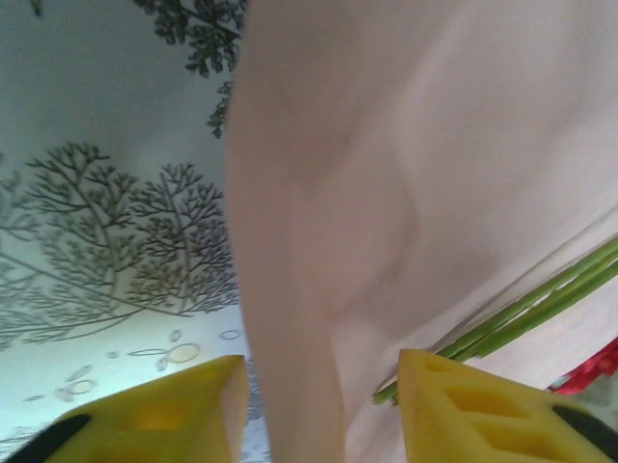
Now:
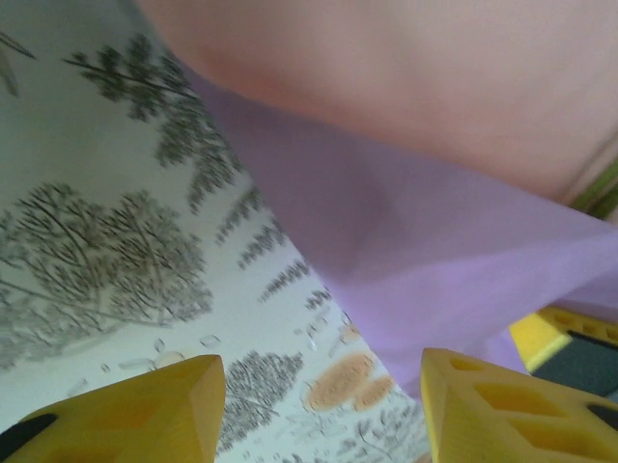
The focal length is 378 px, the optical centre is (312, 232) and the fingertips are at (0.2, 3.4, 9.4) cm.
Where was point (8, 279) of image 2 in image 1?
[10, 252]
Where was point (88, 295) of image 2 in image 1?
[103, 278]
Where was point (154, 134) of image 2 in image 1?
[215, 96]
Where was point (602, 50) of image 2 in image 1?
out of view
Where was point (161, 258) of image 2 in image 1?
[194, 244]
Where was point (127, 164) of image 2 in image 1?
[174, 129]
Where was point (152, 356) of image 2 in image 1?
[166, 347]
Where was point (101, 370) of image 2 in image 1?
[108, 358]
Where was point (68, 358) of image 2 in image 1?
[71, 343]
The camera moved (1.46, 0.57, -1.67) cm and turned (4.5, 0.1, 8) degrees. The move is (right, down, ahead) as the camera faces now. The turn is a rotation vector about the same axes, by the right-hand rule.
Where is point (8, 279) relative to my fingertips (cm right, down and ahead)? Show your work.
Same point in image 1: (10, 252)
Lens distortion: small
Without the rotation = (10, 252) rotated by (-4.5, -0.1, -8) degrees = (13, 325)
Parallax in y = 325 - 279 = 46 px
Pixels from centre = 325 - 232 = 93 px
Depth = (focal length * move down - pixels from centre * move ahead) / parallax = (378 * 0.57 - 93 * (-1.67)) / 46 = (215.46 - (-155.31)) / 46 = 370.77 / 46 = 8.1 cm
Right of the camera = (x - centre x) * depth / focal length = (8 - 312) * 8.1 / 378 = -6.5 cm
Down from the camera = (y - centre y) * depth / focal length = (279 - 232) * 8.1 / 378 = 1.0 cm
Offset = (right, down, depth) - fingertips = (-6.5, 1.0, 8.1) - (0.2, 3.4, 9.4) = (-6.7, -2.4, -1.3) cm
Between the fingers? no
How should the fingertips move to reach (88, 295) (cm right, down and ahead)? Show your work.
Same point in image 1: (103, 278)
Lens distortion: small
Without the rotation = (103, 278) rotated by (-4.5, -0.1, -8) degrees = (109, 338)
Parallax in y = 338 - 295 = 43 px
Pixels from centre = 338 - 232 = 106 px
Depth = (focal length * move down - pixels from centre * move ahead) / parallax = (378 * 0.57 - 106 * (-1.67)) / 43 = (215.46 - (-177.02)) / 43 = 392.48 / 43 = 9.1 cm
Right of the camera = (x - centre x) * depth / focal length = (88 - 312) * 9.1 / 378 = -5.4 cm
Down from the camera = (y - centre y) * depth / focal length = (295 - 232) * 9.1 / 378 = 1.5 cm
Offset = (right, down, depth) - fingertips = (-5.4, 1.5, 9.1) - (0.2, 3.4, 9.4) = (-5.6, -1.9, -0.3) cm
Between the fingers? no
